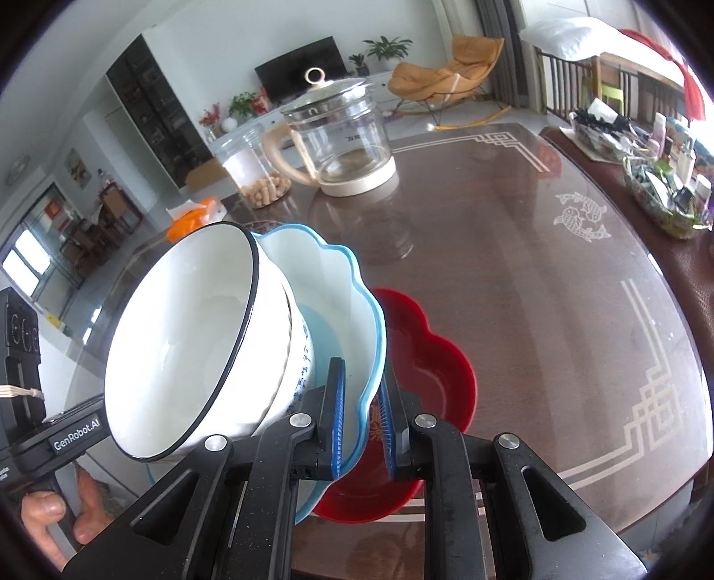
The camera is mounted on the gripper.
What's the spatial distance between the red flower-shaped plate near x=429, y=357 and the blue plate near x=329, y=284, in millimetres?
98mm.
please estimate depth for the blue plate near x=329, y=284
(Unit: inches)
5.8in.
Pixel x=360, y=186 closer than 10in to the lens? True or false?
False.
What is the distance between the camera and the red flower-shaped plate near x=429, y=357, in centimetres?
19.5cm.
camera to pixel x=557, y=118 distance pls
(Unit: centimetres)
131.6cm.
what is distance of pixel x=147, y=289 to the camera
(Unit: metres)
0.131m.
